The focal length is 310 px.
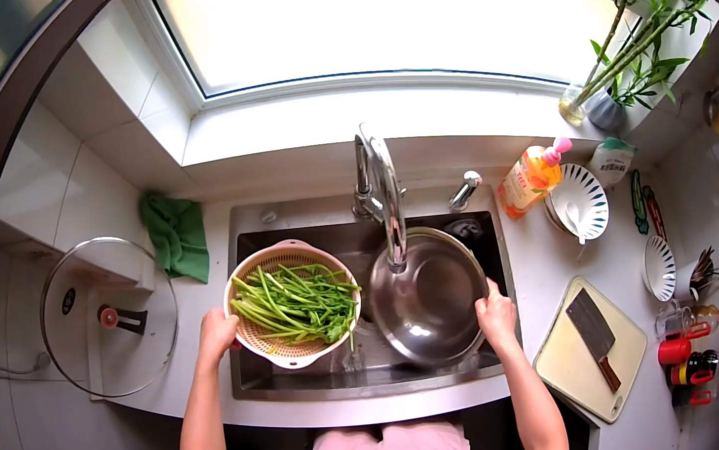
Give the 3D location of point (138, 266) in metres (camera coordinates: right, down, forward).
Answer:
(-0.532, 0.096, 0.586)

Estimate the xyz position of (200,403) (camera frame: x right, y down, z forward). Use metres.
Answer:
(-0.246, 0.277, 0.364)

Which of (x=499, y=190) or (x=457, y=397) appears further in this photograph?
(x=499, y=190)

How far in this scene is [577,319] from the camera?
22.65 inches

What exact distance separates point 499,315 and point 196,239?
69.9 cm

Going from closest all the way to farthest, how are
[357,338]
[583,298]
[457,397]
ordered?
[457,397], [583,298], [357,338]

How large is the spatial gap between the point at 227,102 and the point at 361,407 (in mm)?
721

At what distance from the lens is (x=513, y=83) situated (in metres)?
0.633

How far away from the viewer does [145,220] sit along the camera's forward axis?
62.3 cm

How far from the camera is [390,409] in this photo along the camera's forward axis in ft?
1.756

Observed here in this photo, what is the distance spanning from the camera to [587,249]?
2.037ft

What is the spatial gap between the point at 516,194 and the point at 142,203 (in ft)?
2.899

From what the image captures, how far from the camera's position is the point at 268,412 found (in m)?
0.538

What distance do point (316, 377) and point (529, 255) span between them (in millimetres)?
631

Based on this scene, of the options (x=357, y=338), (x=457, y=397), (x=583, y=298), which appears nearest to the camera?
(x=457, y=397)

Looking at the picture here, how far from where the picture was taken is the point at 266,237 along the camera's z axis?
2.351ft

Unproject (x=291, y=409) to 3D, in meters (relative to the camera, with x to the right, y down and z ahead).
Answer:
(-0.139, 0.381, 0.534)

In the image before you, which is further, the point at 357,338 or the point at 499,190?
the point at 357,338

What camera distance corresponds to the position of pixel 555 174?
21.42 inches

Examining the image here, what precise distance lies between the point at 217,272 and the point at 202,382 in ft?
0.989

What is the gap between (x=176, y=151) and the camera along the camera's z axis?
56.9cm

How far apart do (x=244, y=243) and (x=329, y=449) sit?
1.613 feet
